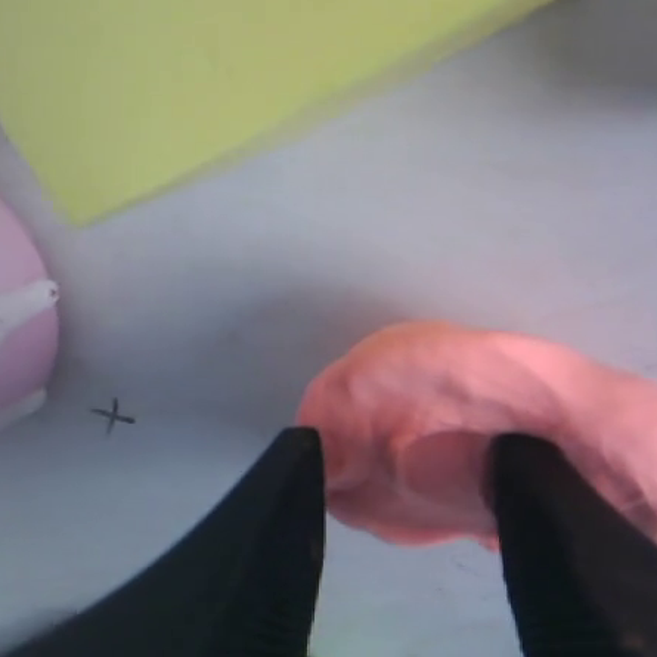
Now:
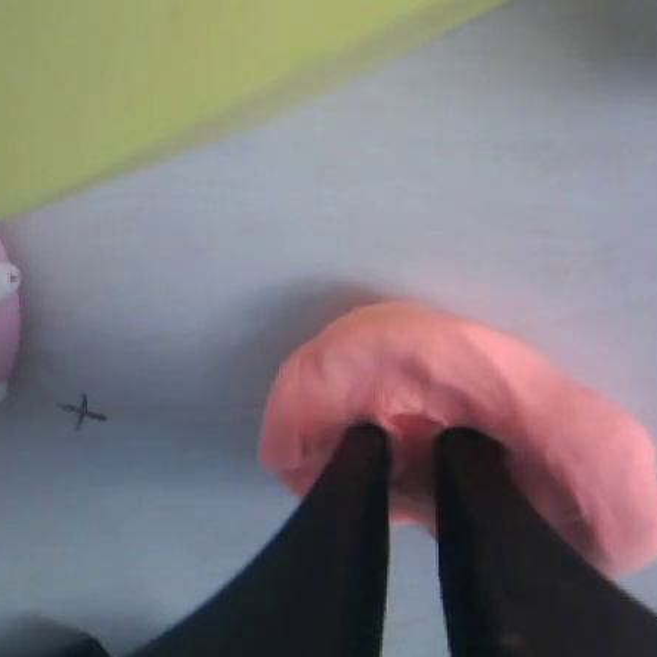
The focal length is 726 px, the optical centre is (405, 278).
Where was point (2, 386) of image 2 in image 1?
[41, 391]
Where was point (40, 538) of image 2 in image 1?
[71, 536]
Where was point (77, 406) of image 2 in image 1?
[108, 410]
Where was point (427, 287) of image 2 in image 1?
[425, 289]
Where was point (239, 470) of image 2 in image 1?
hidden
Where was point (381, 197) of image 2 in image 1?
[383, 211]
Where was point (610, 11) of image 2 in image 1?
[576, 46]
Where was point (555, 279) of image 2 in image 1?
[538, 279]
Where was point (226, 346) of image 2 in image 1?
[245, 349]
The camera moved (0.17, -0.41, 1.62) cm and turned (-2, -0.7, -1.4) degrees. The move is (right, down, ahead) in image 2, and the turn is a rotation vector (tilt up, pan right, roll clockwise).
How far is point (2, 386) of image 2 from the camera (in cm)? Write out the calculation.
Same point in image 1: (41, 391)
Lens distortion: small
Corrected for the turn = (41, 391) rotated by (2, 0.7, 1.4) degrees = (51, 356)
Disparity in x = 51 − 2 = 49 px
Pixels from centre = 51 − 405 = -354 px
Depth = (focal length × move right − pixels from centre × move ahead) ÷ disparity = (726 × 0.17 − (-354) × 1.62) ÷ 49 = (123.42 − (-573.48)) ÷ 49 = 696.9 ÷ 49 = 14.2 cm
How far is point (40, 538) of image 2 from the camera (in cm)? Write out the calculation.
Same point in image 1: (71, 536)
Lens distortion: small
Corrected for the turn = (71, 536) rotated by (2, 0.7, 1.4) degrees = (80, 499)
Disparity in x = 80 − 40 = 40 px
Pixels from centre = 80 − 405 = -325 px
Depth = (focal length × move right − pixels from centre × move ahead) ÷ disparity = (726 × 0.17 − (-325) × 1.62) ÷ 40 = (123.42 − (-526.5)) ÷ 40 = 649.92 ÷ 40 = 16.2 cm
